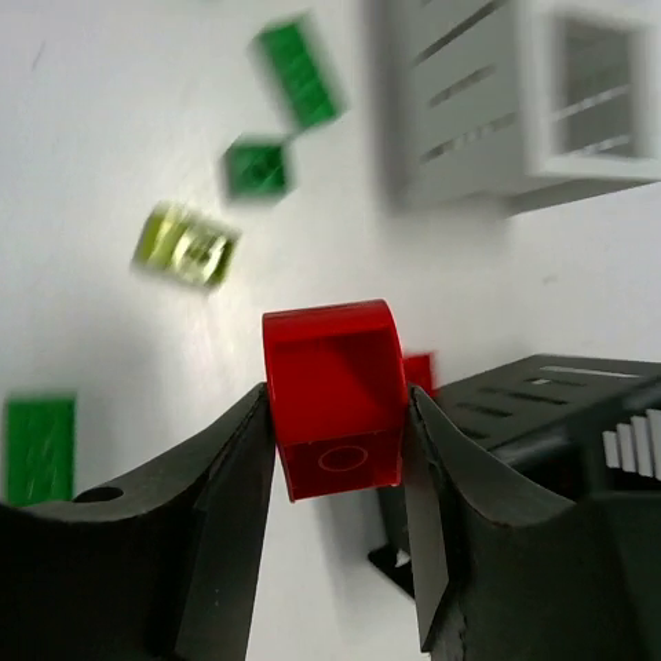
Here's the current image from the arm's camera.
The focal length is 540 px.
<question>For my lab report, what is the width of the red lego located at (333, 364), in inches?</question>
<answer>It's about 1.3 inches across.</answer>
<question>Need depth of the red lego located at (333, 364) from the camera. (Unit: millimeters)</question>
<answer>That's 129 millimeters.</answer>
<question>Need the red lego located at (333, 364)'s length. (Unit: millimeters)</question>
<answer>It comes to about 49 millimeters.</answer>
